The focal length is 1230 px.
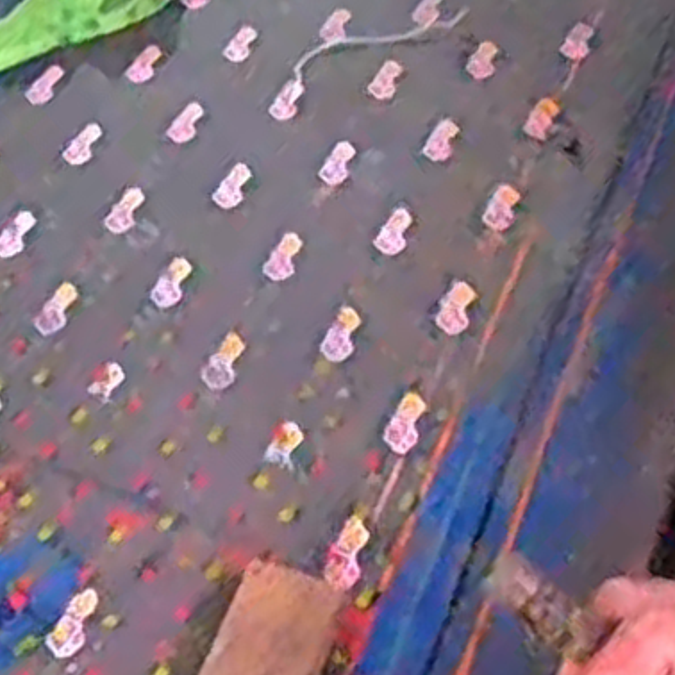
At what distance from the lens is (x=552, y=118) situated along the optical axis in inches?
28.77

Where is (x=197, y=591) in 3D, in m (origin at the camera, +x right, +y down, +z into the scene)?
(-0.064, 0.116, 0.570)

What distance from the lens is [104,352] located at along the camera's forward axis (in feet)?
2.141

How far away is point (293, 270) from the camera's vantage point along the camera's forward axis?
2.235 ft

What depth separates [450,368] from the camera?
2.090ft

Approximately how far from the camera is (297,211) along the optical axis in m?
0.704

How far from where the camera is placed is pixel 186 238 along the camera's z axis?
0.697 metres

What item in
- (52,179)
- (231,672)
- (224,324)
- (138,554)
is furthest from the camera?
(52,179)

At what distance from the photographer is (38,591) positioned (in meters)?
0.572

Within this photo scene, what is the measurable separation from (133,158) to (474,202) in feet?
0.672

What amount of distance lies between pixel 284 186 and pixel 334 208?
35 millimetres

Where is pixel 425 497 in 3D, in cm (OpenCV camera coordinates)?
(4.3, 7.7, 59.5)

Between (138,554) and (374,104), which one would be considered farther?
(374,104)

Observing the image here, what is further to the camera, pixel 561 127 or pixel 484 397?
pixel 561 127

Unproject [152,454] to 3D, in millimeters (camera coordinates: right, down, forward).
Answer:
(-91, 57, 613)

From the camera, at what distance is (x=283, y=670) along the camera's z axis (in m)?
0.527

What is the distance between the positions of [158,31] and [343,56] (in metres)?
0.124

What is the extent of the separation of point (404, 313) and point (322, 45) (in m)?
0.223

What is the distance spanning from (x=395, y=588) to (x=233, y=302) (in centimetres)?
18.6

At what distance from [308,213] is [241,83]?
0.388ft

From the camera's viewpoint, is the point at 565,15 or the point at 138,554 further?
the point at 565,15

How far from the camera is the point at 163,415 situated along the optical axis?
0.627m

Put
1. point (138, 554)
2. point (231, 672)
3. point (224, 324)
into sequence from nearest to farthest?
point (231, 672) < point (138, 554) < point (224, 324)
